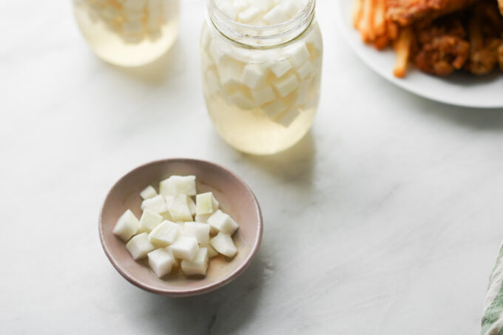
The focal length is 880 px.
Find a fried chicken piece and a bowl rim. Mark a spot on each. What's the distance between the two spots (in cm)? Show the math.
Fried chicken piece: at (441, 46), depth ~ 65.5 cm
Bowl rim: at (192, 290), depth ~ 52.9 cm
Gap in the image plane ~ 24.1 cm
Depth gap = 65.5 - 52.9 = 12.6 cm
Straight-line distance = sqrt(gap in the image plane**2 + depth gap**2) = sqrt(24.1**2 + 12.6**2) = 27.2 cm
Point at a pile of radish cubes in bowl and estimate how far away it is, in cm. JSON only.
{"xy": [178, 228], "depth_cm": 55.9}
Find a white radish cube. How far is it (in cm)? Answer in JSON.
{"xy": [178, 185], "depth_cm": 58.3}
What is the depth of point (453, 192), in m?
0.617
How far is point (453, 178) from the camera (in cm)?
62.5
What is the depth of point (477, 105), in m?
0.640
